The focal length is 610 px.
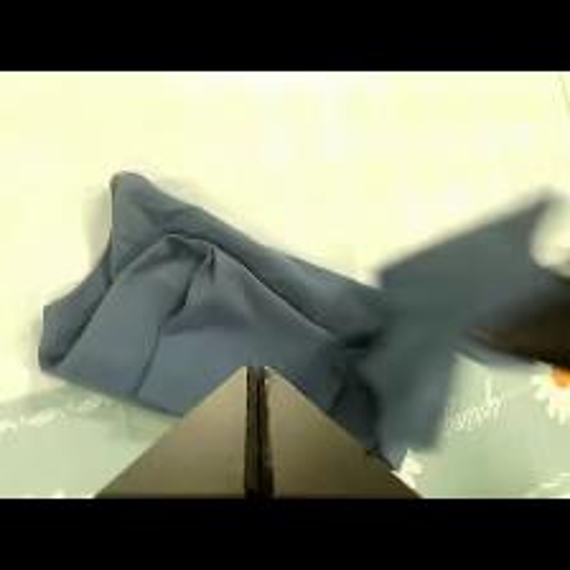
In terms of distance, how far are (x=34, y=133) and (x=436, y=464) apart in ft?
1.605

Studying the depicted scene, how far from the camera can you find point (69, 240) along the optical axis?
481 millimetres

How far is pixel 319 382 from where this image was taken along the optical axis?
0.573 m

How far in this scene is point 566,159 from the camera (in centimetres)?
84.5

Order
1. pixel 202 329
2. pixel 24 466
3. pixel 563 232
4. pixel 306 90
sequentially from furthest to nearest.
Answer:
pixel 563 232 → pixel 306 90 → pixel 202 329 → pixel 24 466

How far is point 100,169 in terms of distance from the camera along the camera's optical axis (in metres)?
0.504

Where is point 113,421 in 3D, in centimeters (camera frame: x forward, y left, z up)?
(47.2, 11.8, -9.8)

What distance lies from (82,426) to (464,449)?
40.3cm

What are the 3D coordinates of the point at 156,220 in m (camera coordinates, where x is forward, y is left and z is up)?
(0.511, 0.091, 0.063)

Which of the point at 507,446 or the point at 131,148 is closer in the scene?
the point at 131,148

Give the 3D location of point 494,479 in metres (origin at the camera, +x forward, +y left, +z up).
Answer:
(0.663, -0.249, -0.201)

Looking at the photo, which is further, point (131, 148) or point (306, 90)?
point (306, 90)

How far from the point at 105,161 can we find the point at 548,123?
0.630m

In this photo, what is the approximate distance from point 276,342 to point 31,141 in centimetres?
26.5

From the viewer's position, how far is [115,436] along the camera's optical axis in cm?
47.1

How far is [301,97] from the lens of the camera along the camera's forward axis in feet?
2.054

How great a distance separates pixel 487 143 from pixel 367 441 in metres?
0.416

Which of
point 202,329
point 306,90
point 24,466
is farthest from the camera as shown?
point 306,90

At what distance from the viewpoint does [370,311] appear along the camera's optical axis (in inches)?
23.58

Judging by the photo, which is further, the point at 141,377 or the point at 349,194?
the point at 349,194

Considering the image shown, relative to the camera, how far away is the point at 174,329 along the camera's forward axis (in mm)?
510

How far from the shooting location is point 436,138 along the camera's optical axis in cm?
71.8

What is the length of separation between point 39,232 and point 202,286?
0.455 ft
